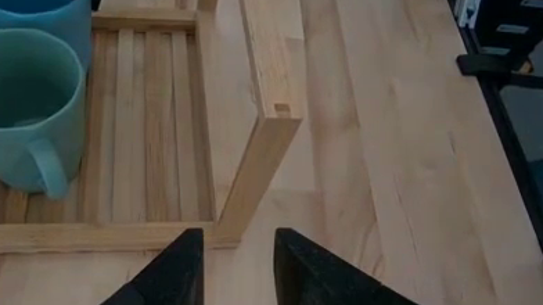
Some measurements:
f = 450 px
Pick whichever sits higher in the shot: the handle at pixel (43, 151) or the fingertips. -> the handle at pixel (43, 151)
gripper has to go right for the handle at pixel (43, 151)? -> nope
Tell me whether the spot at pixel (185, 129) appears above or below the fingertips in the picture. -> above
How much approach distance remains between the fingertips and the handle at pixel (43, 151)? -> 17.3 cm
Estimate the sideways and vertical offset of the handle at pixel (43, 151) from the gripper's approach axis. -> left by 11.2 cm, then down by 2.7 cm
